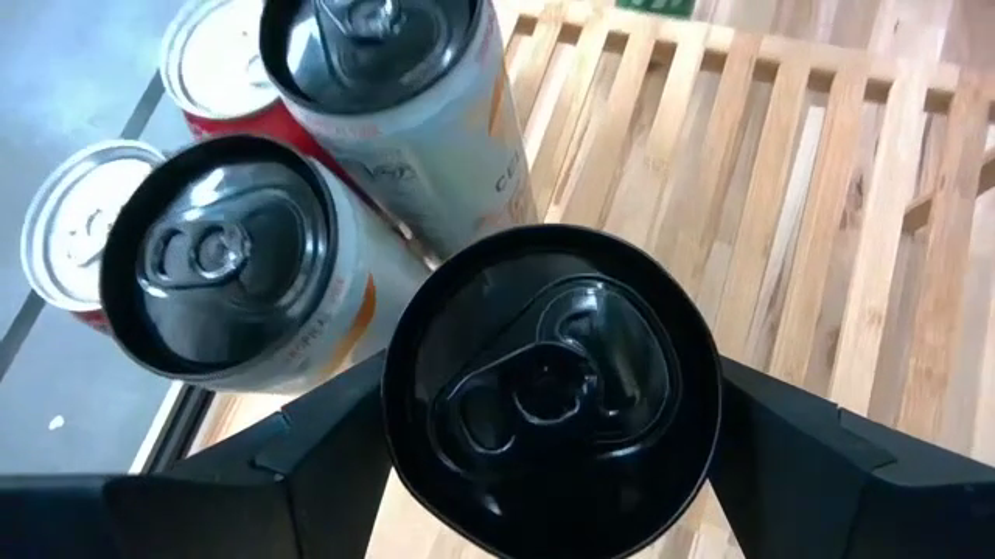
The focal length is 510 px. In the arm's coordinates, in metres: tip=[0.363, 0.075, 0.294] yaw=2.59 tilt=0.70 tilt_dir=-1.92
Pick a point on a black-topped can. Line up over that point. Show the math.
Black-topped can: pixel (554, 374)
Spot straight below the gripper: (547, 371)
Error right in the image: about 0.003 m
Error up in the image: about -0.005 m
Image right, in the arm's axes = (cos(yaw), sin(yaw)) = (cos(2.59), sin(2.59)) = (-0.852, 0.524)
Image up, in the arm's axes = (-sin(yaw), cos(yaw)) = (-0.524, -0.852)
Move = error right * image right + error up * image up = 0.003 * (-0.852, 0.524) + (-0.005) * (-0.524, -0.852) = (0.000, 0.006) m
New position = tip + move = (0.363, 0.075) + (0.000, 0.006) = (0.363, 0.081) m
Distance to move = sqrt(0.000^2 + 0.006^2) = 0.006 m
Lined up already (within 0.02 m)? 0.006 < 0.02, so yes
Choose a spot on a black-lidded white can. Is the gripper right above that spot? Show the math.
Black-lidded white can: pixel (260, 277)
Spot straight below the gripper: (547, 371)
Error right in the image: about -0.055 m
Error up in the image: about 0.017 m
Image right, in the arm's axes = (cos(yaw), sin(yaw)) = (cos(2.59), sin(2.59)) = (-0.852, 0.524)
Image up, in the arm's axes = (-sin(yaw), cos(yaw)) = (-0.524, -0.852)
Move = error right * image right + error up * image up = -0.055 * (-0.852, 0.524) + 0.017 * (-0.524, -0.852) = (0.038, -0.043) m
New position = tip + move = (0.363, 0.075) + (0.038, -0.043) = (0.401, 0.032) m
Distance to move = sqrt(0.038^2 + (-0.043)^2) = 0.057 m
Lined up (within 0.02 m)? 0.057 >= 0.02, so no
